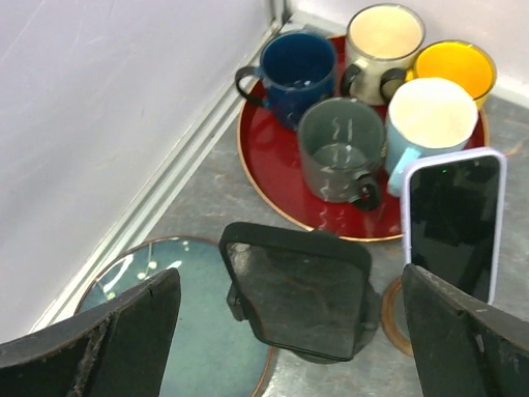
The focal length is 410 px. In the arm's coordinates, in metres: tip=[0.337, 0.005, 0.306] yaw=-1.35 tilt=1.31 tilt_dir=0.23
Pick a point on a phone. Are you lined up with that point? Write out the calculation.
Phone: pixel (451, 190)
Spot straight below the gripper: (299, 343)
Offset right in the image ~ 0.113 m
Offset up in the image ~ 0.104 m
Image right, in the arm's axes = (cos(yaw), sin(yaw)) = (cos(-1.35), sin(-1.35)) = (0.219, -0.976)
Image up, in the arm's axes = (-sin(yaw), cos(yaw)) = (0.976, 0.219)
Move = offset right * image right + offset up * image up = 0.113 * (0.219, -0.976) + 0.104 * (0.976, 0.219) = (0.126, -0.088) m
New position = tip + move = (0.337, 0.005) + (0.126, -0.088) = (0.463, -0.083) m
Length of the move = sqrt(0.126**2 + (-0.088)**2) = 0.154 m
Lined up (within 0.02 m)? 0.154 >= 0.02, so no
